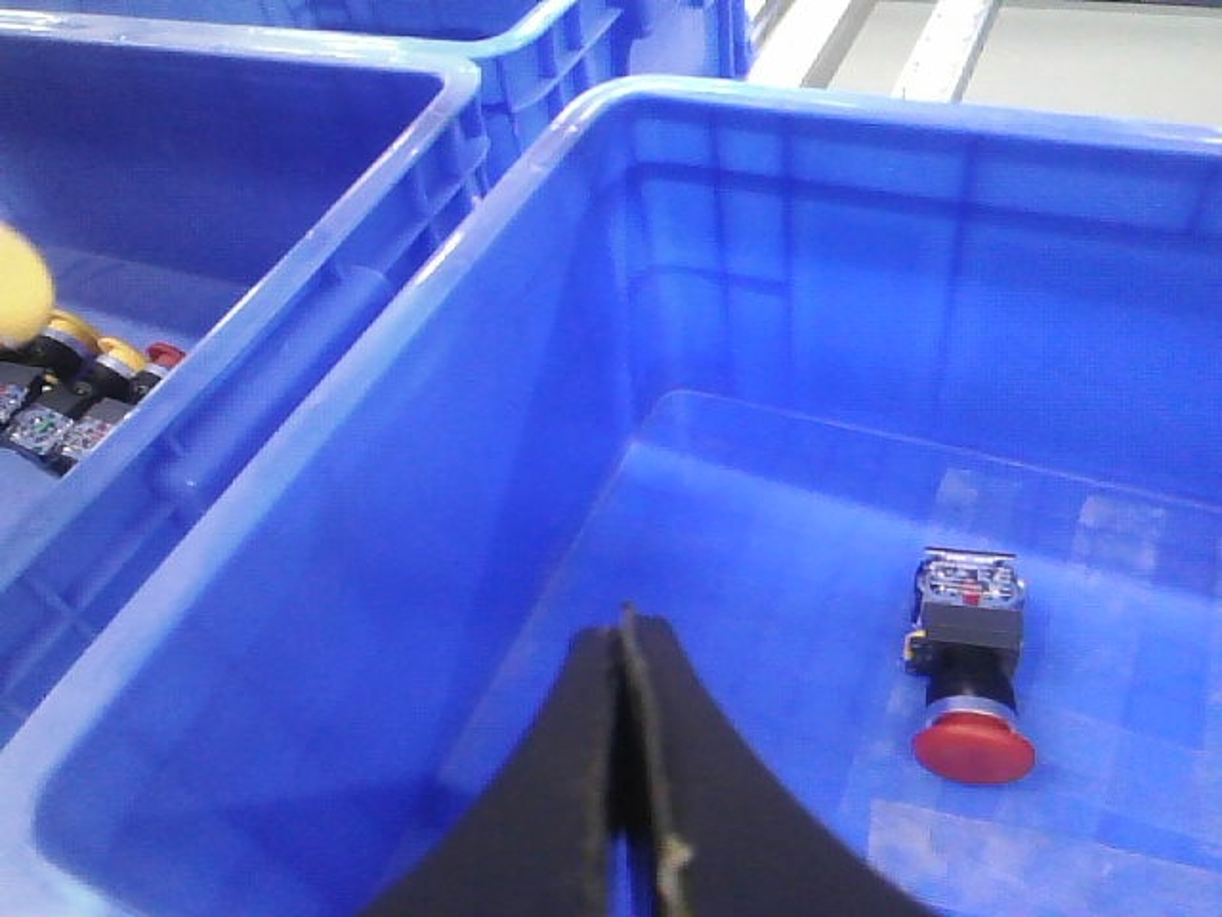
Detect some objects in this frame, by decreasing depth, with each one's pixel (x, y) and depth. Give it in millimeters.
1. yellow round object: [69, 323]; 528 mm
2. small bottle with gold cap: [58, 352]; 520 mm
3. yellow round object: [117, 348]; 502 mm
4. blue plastic bin: [249, 203]; 493 mm
5. small bottle with gold cap: [37, 432]; 480 mm
6. small bottle with gold cap: [107, 413]; 475 mm
7. blue plastic bin: [722, 362]; 416 mm
8. small bottle with red cap: [965, 635]; 317 mm
9. yellow round object: [27, 293]; 231 mm

